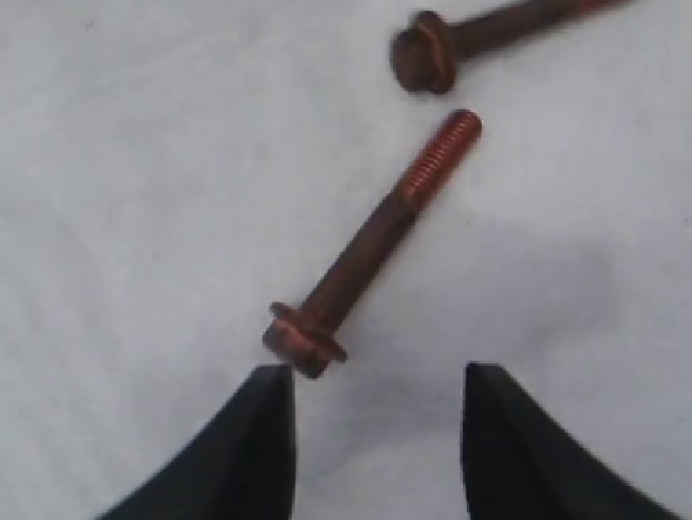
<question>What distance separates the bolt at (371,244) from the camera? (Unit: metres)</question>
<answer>0.155 metres from the camera.</answer>
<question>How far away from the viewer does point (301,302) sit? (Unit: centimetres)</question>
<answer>The depth is 16.0 centimetres.</answer>
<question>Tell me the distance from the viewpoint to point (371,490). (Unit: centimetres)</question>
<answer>Close to 15.9 centimetres.</answer>
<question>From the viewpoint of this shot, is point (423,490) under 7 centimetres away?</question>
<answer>no</answer>
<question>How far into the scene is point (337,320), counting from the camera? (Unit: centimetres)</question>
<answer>Looks like 15.2 centimetres.</answer>
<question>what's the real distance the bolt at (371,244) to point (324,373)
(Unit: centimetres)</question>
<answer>roughly 3.2 centimetres</answer>
